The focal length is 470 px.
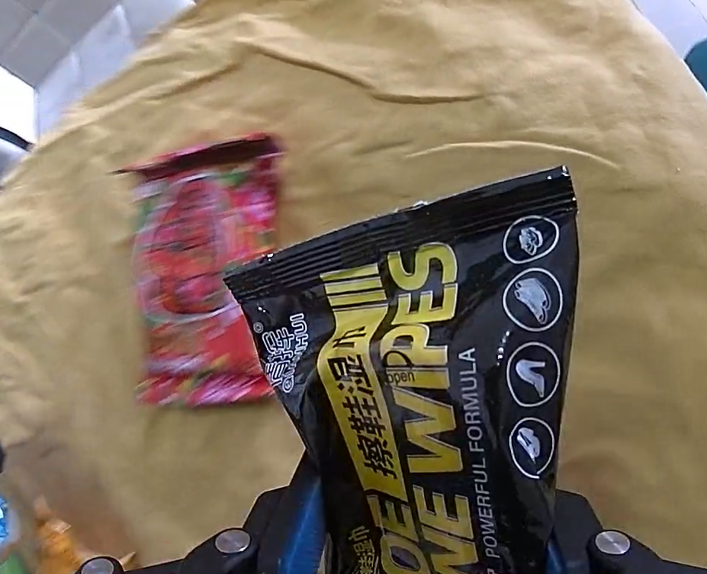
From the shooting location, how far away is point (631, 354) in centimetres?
13.7

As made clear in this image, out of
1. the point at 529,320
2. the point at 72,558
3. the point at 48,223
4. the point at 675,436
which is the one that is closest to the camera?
the point at 529,320

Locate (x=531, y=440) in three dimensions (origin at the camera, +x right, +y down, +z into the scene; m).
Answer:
(0.029, 0.025, 0.070)

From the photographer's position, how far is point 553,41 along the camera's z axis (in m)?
0.150

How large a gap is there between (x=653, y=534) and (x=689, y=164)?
5.34 inches

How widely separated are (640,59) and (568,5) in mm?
37

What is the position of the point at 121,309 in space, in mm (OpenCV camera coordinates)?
(-116, 9, 214)

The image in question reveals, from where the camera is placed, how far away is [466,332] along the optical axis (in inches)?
2.91

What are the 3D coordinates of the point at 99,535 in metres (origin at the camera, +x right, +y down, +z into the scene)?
(-0.153, 0.136, 0.215)

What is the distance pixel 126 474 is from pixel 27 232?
161 mm

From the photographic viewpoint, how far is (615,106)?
0.140m

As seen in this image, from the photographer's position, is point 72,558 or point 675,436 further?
point 72,558

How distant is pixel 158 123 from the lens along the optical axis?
0.214 metres

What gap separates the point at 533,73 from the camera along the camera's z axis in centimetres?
15.1

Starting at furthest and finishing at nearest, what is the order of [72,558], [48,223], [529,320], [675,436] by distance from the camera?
[48,223], [72,558], [675,436], [529,320]

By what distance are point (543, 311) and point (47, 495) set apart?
0.306 m

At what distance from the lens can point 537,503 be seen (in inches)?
2.75

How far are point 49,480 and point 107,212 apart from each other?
6.56 inches

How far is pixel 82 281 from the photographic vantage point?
0.738ft

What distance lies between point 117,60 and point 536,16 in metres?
0.781

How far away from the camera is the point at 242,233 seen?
190 mm

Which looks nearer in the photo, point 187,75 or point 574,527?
point 574,527

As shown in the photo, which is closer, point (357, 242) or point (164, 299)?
point (357, 242)
